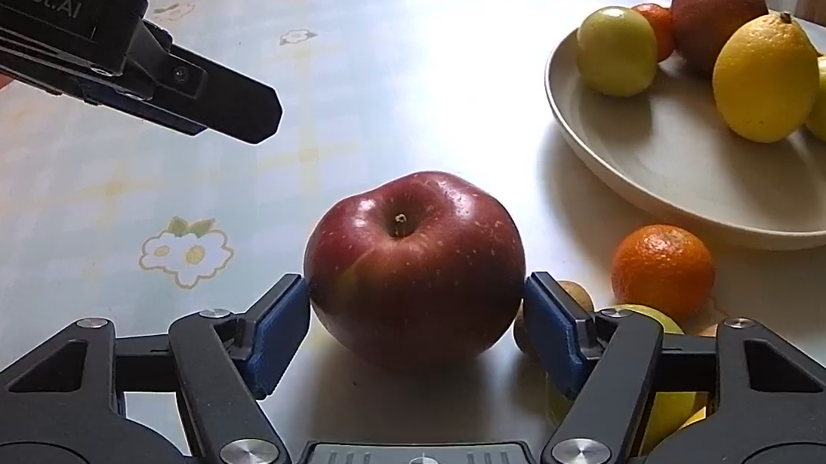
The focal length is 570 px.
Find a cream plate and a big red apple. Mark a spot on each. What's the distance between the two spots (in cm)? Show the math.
Cream plate: at (707, 180), depth ≈ 23.7 cm
Big red apple: at (413, 271), depth ≈ 12.7 cm
Offset across the image ≈ 13.7 cm
Depth offset = 23.7 - 12.7 = 11.0 cm
Total distance = √(offset across the image² + depth offset²) = √(13.7² + 11.0²) = 17.6 cm
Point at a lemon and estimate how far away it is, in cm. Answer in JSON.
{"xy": [764, 78], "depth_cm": 21.9}
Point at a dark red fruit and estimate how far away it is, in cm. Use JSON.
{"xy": [719, 18], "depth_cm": 26.2}
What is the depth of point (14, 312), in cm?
20.5
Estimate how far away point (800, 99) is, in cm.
21.5
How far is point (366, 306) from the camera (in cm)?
12.8
